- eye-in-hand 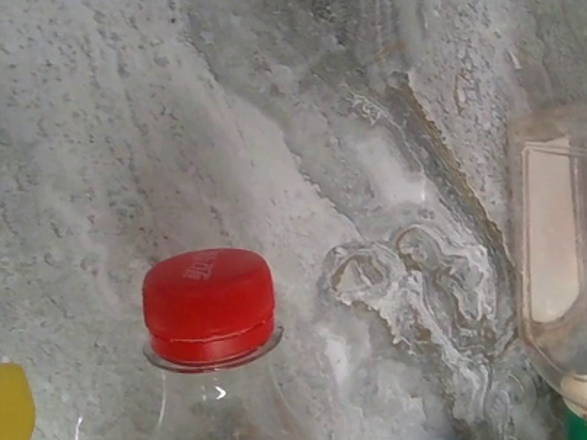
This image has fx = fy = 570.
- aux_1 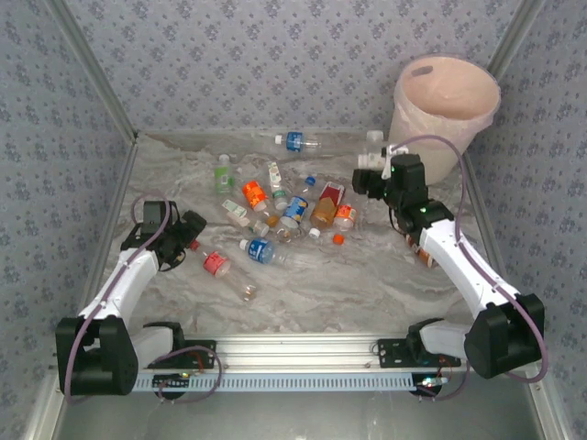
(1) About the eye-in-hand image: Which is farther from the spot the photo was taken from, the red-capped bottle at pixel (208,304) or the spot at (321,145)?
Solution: the spot at (321,145)
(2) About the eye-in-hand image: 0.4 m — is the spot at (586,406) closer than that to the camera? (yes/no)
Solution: yes
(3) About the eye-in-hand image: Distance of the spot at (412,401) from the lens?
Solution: around 0.214 m
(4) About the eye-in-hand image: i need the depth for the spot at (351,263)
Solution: around 0.191 m
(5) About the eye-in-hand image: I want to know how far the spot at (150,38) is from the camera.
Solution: around 0.149 m
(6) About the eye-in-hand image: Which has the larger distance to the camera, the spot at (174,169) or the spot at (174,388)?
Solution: the spot at (174,169)
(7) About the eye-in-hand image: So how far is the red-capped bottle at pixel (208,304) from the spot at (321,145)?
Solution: around 0.074 m
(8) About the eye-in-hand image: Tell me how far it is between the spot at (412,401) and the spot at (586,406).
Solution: around 0.062 m
